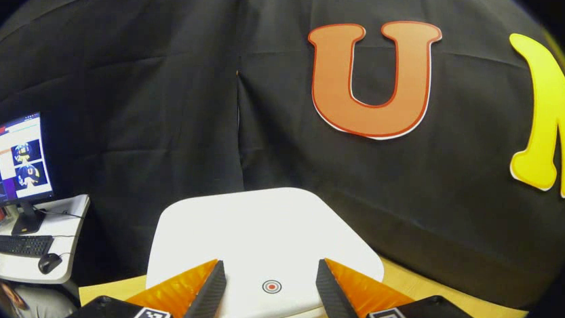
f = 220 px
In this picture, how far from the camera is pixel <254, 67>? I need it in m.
0.59
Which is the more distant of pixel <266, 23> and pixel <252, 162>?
pixel <252, 162>
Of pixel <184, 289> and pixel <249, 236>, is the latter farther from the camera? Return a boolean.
True
